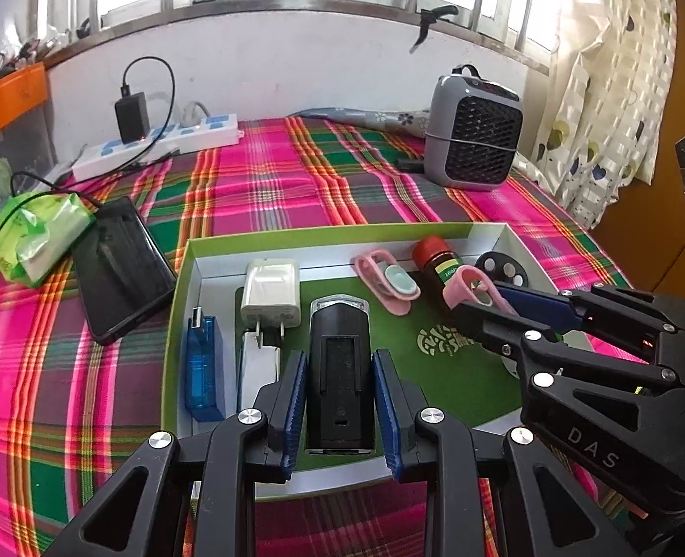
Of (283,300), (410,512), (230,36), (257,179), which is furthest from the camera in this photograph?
(230,36)

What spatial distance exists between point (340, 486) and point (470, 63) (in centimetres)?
66.4

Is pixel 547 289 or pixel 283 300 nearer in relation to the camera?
pixel 283 300

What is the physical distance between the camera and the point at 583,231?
1.041ft

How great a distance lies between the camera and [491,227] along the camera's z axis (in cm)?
21.7

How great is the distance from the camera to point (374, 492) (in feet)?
0.38

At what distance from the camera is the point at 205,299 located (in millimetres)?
179

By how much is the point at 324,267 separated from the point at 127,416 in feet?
0.52

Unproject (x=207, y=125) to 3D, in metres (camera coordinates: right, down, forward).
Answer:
(-0.184, -0.210, 0.343)

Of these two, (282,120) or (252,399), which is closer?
(252,399)

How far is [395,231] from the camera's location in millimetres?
200

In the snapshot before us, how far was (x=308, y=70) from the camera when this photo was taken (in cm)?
41.0

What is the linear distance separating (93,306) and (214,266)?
97 mm

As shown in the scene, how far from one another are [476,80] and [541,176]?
0.34 meters

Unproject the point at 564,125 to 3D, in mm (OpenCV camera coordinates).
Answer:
(436, -300, 412)

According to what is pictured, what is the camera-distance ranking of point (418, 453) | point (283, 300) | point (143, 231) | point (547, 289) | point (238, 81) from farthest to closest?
point (238, 81)
point (143, 231)
point (547, 289)
point (283, 300)
point (418, 453)

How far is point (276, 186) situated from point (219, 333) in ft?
0.55

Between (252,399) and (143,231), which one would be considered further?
(143,231)

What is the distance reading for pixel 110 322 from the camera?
149mm

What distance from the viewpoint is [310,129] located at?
0.41 m

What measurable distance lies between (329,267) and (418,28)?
19.28 inches

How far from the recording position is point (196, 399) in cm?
11.7

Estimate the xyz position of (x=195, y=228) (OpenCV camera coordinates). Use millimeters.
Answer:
(-120, -41, 223)
